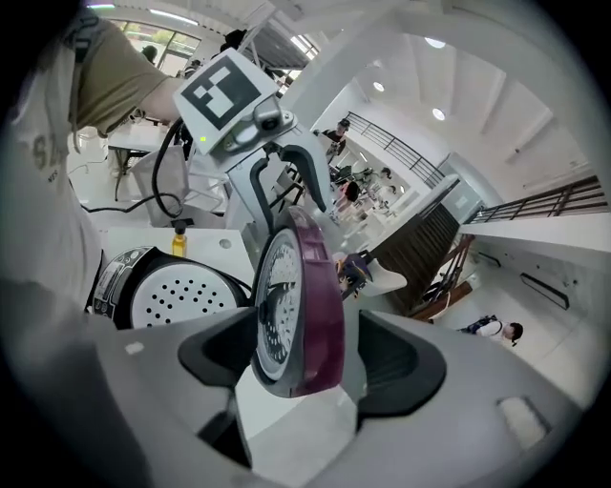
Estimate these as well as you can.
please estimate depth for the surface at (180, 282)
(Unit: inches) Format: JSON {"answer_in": 11.0}
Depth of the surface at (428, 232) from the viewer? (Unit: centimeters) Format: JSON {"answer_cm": 305.7}
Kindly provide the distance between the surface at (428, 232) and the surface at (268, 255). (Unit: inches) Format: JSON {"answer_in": 164.5}
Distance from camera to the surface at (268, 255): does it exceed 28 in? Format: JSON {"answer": false}
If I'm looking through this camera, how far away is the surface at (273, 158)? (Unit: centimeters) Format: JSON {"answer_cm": 101.6}
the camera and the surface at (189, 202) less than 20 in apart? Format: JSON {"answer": false}
